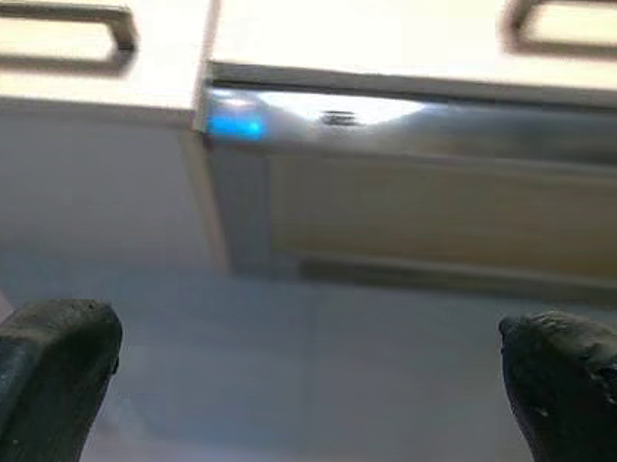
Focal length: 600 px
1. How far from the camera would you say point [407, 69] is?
Estimated at 14.4 in.
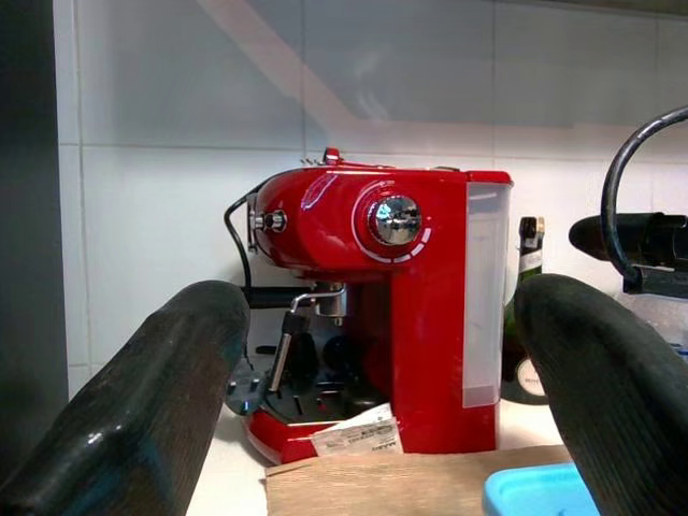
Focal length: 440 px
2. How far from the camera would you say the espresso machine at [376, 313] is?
Estimated at 17.2 in.
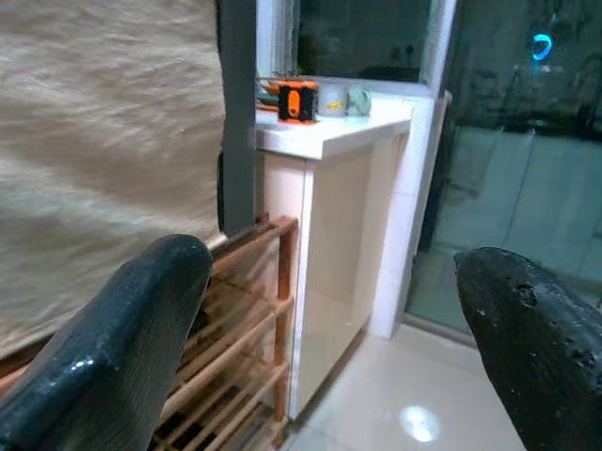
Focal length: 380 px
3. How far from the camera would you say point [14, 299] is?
Estimated at 13.0 in.
